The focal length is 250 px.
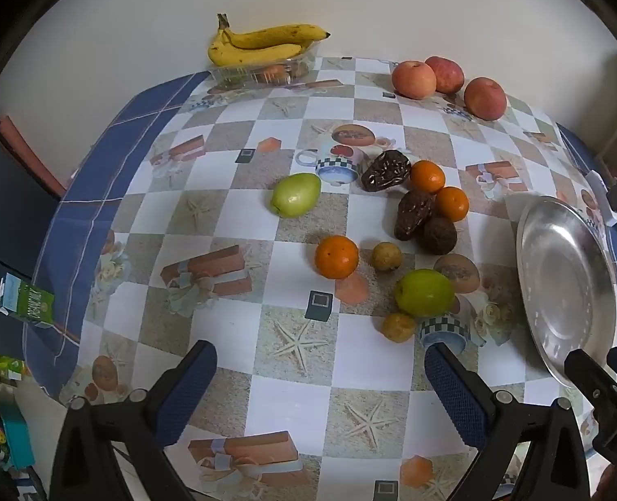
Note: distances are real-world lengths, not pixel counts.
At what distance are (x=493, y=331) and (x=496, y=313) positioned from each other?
0.061ft

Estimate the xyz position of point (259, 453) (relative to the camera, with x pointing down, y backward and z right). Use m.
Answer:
(0.166, -0.153, -0.043)

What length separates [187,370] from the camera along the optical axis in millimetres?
77

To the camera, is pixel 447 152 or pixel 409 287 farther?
pixel 447 152

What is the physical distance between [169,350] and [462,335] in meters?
0.270

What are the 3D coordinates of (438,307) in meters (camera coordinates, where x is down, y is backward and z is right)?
(0.043, -0.171, 0.100)

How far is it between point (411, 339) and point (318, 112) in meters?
0.301

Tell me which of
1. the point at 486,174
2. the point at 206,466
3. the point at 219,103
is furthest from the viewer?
the point at 219,103

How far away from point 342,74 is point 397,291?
0.396 metres

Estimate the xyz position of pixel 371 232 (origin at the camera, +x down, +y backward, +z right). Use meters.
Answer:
(-0.017, -0.231, 0.059)

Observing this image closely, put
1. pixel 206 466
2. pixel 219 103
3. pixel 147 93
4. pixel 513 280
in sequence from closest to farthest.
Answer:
pixel 206 466
pixel 513 280
pixel 219 103
pixel 147 93

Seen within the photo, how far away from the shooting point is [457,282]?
0.664 ft

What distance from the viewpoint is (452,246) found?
0.643 ft

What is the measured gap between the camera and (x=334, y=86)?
344mm

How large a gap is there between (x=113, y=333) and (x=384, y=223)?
1.037 ft

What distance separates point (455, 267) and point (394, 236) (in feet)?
0.225

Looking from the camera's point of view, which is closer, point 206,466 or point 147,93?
point 206,466

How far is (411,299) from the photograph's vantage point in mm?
173

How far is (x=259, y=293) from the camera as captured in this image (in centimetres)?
21.4

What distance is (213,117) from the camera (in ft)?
1.094

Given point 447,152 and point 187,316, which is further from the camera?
point 447,152

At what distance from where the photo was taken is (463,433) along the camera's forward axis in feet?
0.185

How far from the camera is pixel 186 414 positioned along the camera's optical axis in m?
0.069
